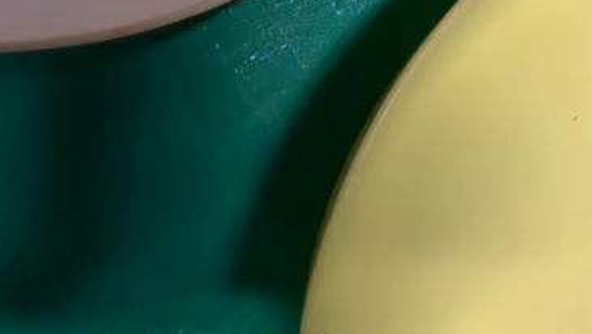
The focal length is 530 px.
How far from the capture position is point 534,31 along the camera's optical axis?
121 mm

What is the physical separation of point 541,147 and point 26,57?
0.11m

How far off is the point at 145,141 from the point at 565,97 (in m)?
0.10

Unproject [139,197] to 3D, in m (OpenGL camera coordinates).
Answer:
(-0.032, -0.006, -0.107)

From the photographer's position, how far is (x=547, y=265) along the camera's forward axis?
0.13 metres

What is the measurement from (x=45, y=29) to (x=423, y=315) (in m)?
0.10

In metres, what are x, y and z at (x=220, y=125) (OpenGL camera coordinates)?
(-0.016, 0.009, -0.109)

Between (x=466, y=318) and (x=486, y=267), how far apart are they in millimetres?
14

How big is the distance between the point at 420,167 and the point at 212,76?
50 mm

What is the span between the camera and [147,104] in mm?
105

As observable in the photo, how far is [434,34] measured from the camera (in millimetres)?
116

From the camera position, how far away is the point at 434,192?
120mm

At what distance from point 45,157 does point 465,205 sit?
0.09m

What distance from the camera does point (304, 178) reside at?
0.376ft

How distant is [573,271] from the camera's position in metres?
0.13

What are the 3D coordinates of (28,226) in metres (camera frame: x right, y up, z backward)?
(-0.053, -0.012, -0.103)

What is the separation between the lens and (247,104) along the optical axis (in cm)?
10.9

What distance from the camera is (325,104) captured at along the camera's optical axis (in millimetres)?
113
